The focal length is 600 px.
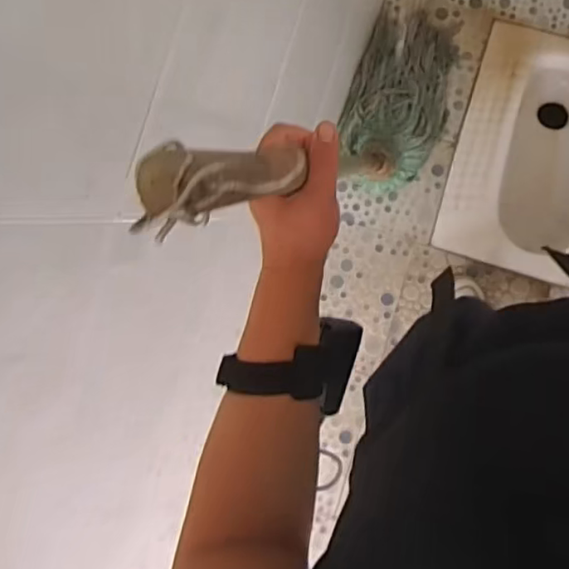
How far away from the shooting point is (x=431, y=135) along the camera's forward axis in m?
1.171

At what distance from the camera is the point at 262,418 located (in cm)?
45.2

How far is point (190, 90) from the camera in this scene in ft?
1.765

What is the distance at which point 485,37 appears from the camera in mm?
1164

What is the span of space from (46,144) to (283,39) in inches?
15.92

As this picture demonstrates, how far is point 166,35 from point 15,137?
157mm

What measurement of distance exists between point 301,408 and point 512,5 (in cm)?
107.1

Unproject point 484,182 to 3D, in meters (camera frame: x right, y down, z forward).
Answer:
(0.421, -0.215, 1.197)

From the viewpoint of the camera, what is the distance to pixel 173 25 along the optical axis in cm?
47.6

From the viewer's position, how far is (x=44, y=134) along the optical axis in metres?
0.401

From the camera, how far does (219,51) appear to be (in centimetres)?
56.4

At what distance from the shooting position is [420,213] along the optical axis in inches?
48.39

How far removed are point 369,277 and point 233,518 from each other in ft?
2.840

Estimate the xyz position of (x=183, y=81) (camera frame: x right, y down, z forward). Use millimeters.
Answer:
(-87, -181, 520)

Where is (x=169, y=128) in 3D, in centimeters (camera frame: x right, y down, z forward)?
(-9.7, -13.9, 52.5)

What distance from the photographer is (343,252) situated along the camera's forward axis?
4.142ft
